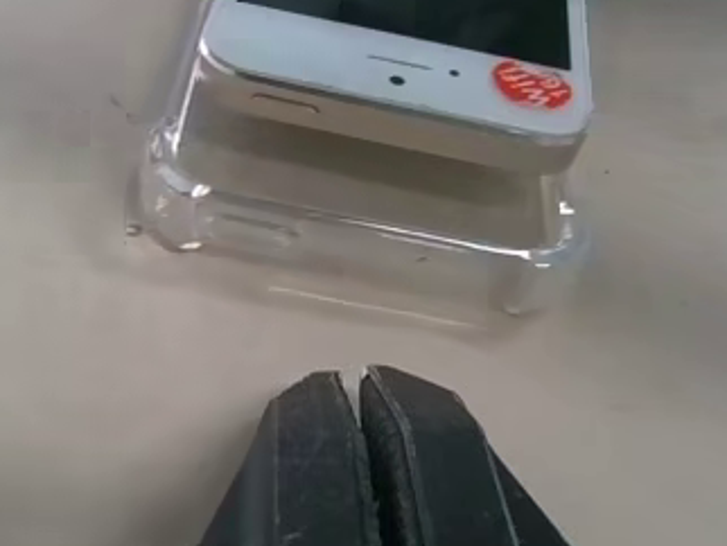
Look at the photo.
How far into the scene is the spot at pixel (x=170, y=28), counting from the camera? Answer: 0.142 meters
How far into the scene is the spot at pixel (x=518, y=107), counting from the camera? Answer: 0.117 meters
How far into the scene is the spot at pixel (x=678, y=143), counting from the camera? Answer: 0.150 meters
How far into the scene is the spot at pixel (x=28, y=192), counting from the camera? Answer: 0.115 meters
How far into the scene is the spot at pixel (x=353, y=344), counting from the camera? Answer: 0.113 meters
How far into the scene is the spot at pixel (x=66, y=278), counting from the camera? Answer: 0.108 meters
